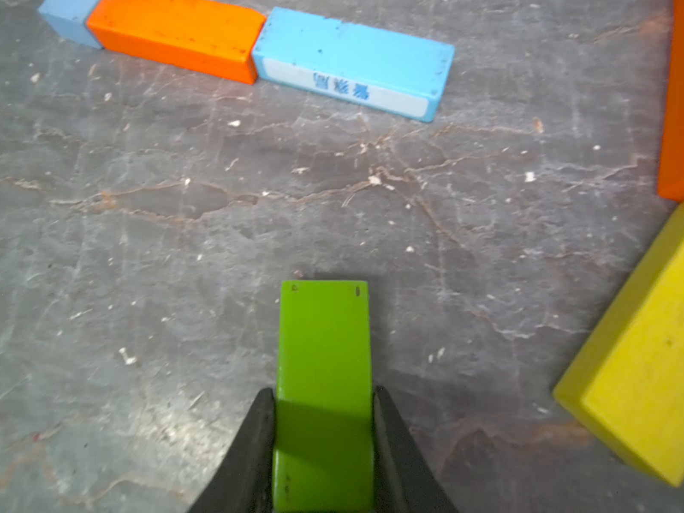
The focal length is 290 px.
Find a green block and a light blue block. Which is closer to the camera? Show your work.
Green block: pixel (323, 445), depth ≈ 8.3 cm
Light blue block: pixel (374, 67), depth ≈ 12.4 cm
Compare the depths: 8.3 < 12.4
Closer to the camera: green block
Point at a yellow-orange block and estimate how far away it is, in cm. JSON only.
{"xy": [646, 385], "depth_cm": 8.5}
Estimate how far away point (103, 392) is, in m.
0.107
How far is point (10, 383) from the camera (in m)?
0.110
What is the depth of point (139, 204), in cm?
12.9
